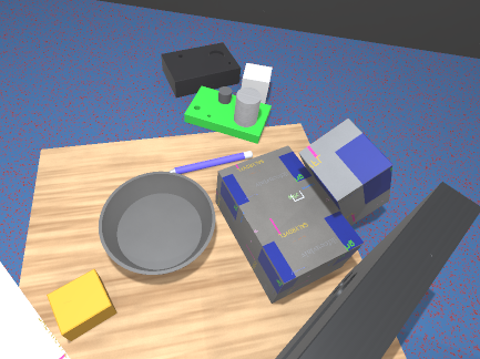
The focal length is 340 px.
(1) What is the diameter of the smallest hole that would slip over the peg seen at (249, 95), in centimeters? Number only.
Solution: 2.6
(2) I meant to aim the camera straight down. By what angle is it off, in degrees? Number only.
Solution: 35
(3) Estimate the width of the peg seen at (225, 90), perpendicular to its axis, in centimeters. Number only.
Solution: 1.5
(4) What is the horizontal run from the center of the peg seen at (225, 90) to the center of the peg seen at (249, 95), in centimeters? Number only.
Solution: 3.8
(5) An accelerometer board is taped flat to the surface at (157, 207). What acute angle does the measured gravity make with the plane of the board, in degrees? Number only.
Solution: 90
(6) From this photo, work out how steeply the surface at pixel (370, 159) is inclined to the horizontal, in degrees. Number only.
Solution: 29
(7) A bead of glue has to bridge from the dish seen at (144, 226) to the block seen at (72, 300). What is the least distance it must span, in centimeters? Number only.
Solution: 1.4
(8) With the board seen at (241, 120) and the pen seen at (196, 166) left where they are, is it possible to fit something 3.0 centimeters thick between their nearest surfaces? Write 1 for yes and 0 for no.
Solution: 0
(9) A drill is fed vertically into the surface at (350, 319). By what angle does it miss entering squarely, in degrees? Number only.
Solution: 0
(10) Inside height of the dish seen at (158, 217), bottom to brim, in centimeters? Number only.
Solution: 2.0
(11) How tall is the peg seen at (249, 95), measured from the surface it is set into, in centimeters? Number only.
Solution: 3.4
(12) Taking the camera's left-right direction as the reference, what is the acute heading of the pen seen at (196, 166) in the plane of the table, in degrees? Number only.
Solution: 20
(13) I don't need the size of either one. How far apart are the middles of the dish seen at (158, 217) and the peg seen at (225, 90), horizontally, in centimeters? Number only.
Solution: 17.6
